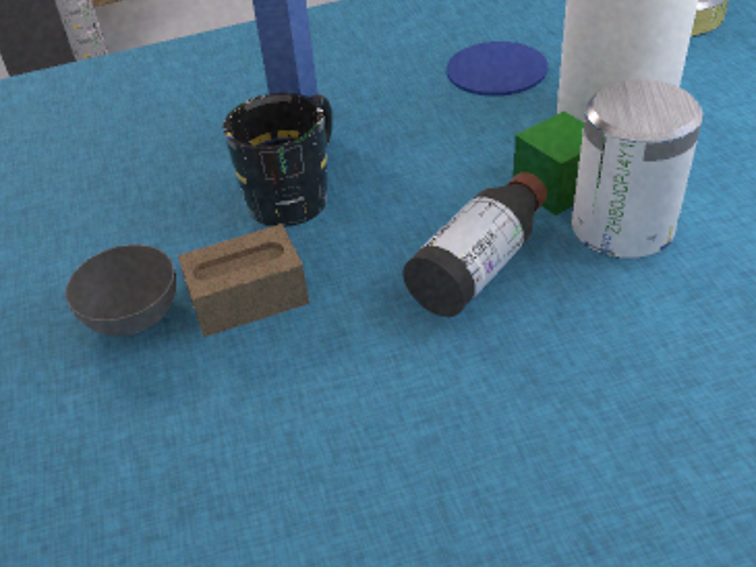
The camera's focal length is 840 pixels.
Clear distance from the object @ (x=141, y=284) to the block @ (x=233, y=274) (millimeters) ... 5 mm
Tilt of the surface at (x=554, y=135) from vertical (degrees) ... 90 degrees
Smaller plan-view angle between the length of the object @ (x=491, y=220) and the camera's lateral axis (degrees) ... 53 degrees
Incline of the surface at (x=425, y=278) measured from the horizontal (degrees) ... 90 degrees
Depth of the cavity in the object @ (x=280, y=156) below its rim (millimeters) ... 73 mm
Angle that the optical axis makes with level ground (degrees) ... 44 degrees
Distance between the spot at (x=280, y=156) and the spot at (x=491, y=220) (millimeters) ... 166 mm
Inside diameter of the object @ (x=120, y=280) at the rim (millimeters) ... 79 mm
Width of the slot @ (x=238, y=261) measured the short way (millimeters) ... 20 mm
